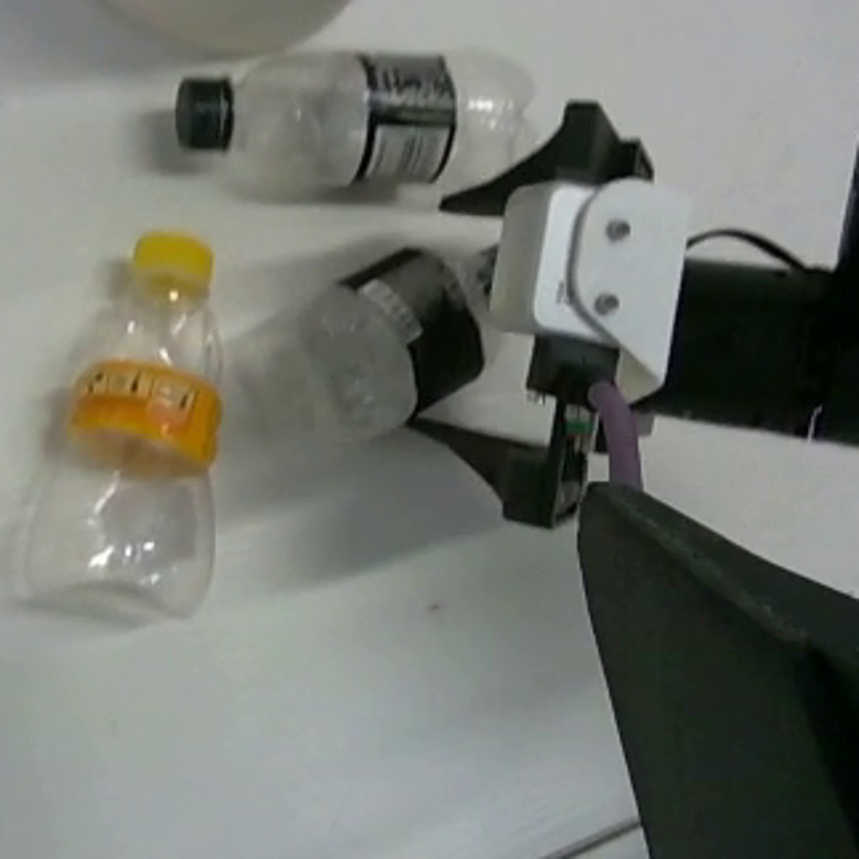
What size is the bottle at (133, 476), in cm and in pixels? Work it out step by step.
Actual span ≈ 14.6 cm
Edge pixels: (109, 612), (176, 235)
Span in pixels = √((176 - 109)² + (612 - 235)²) = 383 px
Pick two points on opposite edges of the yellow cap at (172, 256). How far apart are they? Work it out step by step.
Actual span ≈ 3.0 cm
Edge pixels: (136, 247), (211, 266)
Span in pixels = √((211 - 136)² + (266 - 247)²) = 77 px
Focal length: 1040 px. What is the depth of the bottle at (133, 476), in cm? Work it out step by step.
Depth = focal length · actual span / span in pixels = 1040 · 14.6 / 383 = 39.6 cm
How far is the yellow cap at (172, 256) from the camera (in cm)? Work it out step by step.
Depth = focal length · actual span / span in pixels = 1040 · 3.0 / 77 = 40.5 cm
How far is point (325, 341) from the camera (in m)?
0.400
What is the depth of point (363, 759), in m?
0.423
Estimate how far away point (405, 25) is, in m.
0.500
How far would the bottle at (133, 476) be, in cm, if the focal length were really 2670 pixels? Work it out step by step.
Depth = focal length · actual span / span in pixels = 2670 · 14.6 / 383 = 101.8 cm
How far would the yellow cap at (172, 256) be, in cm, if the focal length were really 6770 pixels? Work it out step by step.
Depth = focal length · actual span / span in pixels = 6770 · 3.0 / 77 = 263.8 cm
